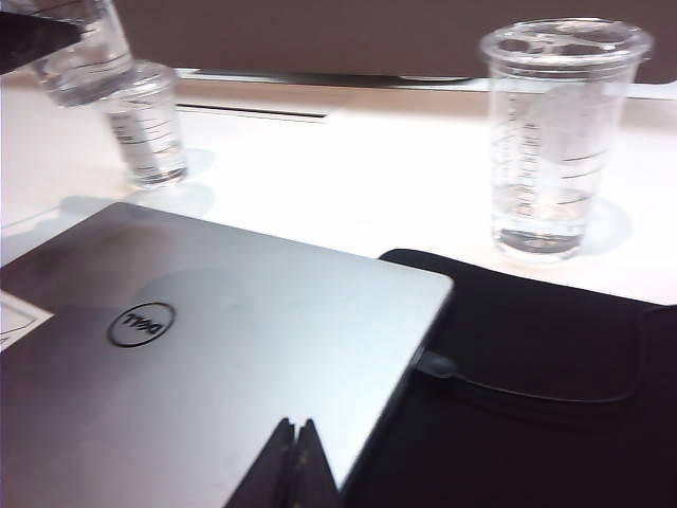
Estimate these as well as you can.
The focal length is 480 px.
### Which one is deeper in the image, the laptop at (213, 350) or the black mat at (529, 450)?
The laptop.

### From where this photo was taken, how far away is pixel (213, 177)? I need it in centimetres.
52.9cm.

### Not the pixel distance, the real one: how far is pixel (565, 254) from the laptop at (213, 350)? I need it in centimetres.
25.3cm.

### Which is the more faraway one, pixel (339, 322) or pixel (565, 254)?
Pixel (565, 254).

